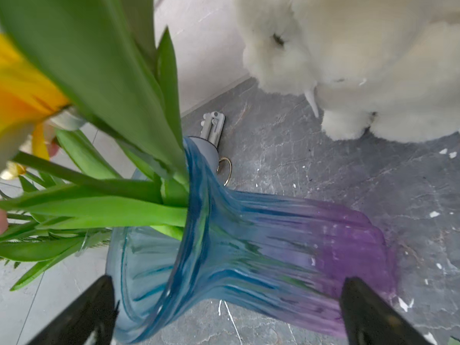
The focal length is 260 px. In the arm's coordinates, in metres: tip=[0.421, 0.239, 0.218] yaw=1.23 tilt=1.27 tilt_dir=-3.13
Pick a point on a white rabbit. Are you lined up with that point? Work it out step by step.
White rabbit: pixel (376, 47)
Where the gripper would land, going straight down: (428, 322)
Offset right in the image ~ 0.069 m (measured in the arm's xy plane; from this camera angle, the point appears left of the landing spot)
Offset up in the image ~ 0.100 m
Image right, in the arm's axes = (cos(yaw), sin(yaw)) = (cos(1.23), sin(1.23)) = (0.334, 0.942)
Image up, in the arm's axes = (-sin(yaw), cos(yaw)) = (-0.942, 0.334)
Move = offset right * image right + offset up * image up = 0.069 * (0.334, 0.942) + 0.100 * (-0.942, 0.334) = (-0.071, 0.098) m
Goal = tip + move = (0.421, 0.239) + (-0.071, 0.098) = (0.350, 0.337) m
Length of the move = sqrt((-0.071)**2 + 0.098**2) = 0.121 m
Lined up (within 0.02 m)? 0.121 >= 0.02, so no
